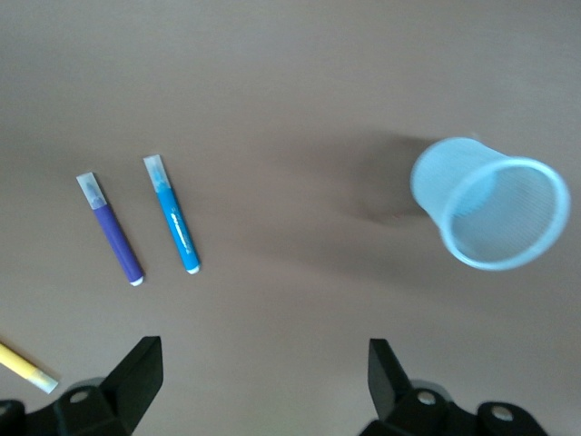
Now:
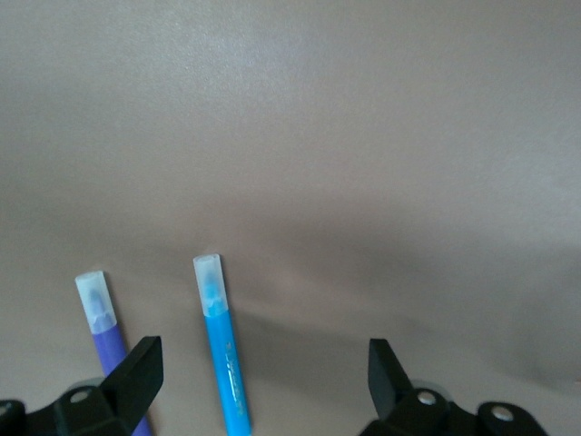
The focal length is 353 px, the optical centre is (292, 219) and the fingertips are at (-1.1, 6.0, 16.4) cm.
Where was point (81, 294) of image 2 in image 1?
[81, 186]
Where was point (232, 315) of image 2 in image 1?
[173, 190]
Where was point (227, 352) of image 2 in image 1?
[173, 213]
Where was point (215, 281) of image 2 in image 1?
[159, 170]
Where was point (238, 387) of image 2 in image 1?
[185, 235]
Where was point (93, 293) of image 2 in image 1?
[89, 185]
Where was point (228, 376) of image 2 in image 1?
[177, 229]
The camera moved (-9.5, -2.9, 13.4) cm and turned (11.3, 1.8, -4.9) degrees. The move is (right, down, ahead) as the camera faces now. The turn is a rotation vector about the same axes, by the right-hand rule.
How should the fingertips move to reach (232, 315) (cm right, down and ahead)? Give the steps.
Match in image 1: (173, 190)
Lens distortion: small
Corrected for the turn = (173, 190) rotated by (-11.3, -1.8, 4.9) degrees = (160, 249)
Disparity in x = 160 - 232 = -72 px
Pixels from centre = 160 - 292 = -132 px
Depth = (focal length · move right - pixels from centre · move ahead) / disparity = (353 · (-9.5) - (-132) · 13.4) / (-72) = (-3353.5 - (-1768.8)) / (-72) = -1584.7 / (-72) = 22.0 cm
Right of the camera = (x - centre x) · depth / focal length = (232 - 292) · 22.0 / 353 = -3.7 cm
Down from the camera = (y - centre y) · depth / focal length = (315 - 219) · 22.0 / 353 = 6.0 cm
Offset = (right, down, depth) - fingertips = (-3.7, 6.0, 22.0) - (-1.1, 6.0, 16.4) = (-2.6, 0.0, 5.6) cm
Between the fingers? no
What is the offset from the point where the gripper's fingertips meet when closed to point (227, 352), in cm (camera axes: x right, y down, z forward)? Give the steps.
Match in image 1: (173, 213)
Lens distortion: small
Corrected for the turn = (173, 213) rotated by (-11.3, -1.8, 4.9) degrees = (157, 273)
Disparity in y = 273 - 352 = -79 px
Pixels from centre = 273 - 219 = 54 px
Depth = (focal length · move down - pixels from centre · move ahead) / disparity = (353 · (-2.9) - 54 · 13.4) / (-79) = (-1023.7 - 723.6) / (-79) = -1747.3 / (-79) = 22.1 cm
Right of the camera = (x - centre x) · depth / focal length = (227 - 292) · 22.1 / 353 = -4.1 cm
Down from the camera = (y - centre y) · depth / focal length = (352 - 219) · 22.1 / 353 = 8.3 cm
Offset = (right, down, depth) - fingertips = (-4.1, 8.3, 22.1) - (-1.1, 6.0, 16.4) = (-3.0, 2.3, 5.7) cm
Between the fingers? no
